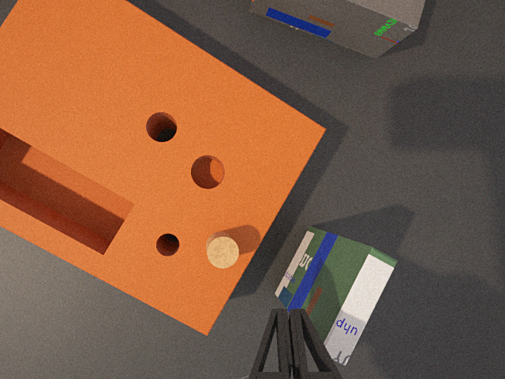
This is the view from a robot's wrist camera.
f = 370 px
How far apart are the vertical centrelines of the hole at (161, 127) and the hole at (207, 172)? 1 in.
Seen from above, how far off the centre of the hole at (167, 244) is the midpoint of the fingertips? 2 in.
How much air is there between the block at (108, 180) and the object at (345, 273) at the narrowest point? 1 in.
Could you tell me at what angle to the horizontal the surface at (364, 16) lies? 90°.
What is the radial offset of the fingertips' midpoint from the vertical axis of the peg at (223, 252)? 1 in.
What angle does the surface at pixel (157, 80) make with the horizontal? 0°.
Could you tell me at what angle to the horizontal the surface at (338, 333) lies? 0°.
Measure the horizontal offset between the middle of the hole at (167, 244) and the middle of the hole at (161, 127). 2 in.
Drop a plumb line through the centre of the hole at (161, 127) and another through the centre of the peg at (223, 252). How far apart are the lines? 2 in.
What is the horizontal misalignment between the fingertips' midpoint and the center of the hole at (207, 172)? 2 in.
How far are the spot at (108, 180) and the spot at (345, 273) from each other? 4 in.
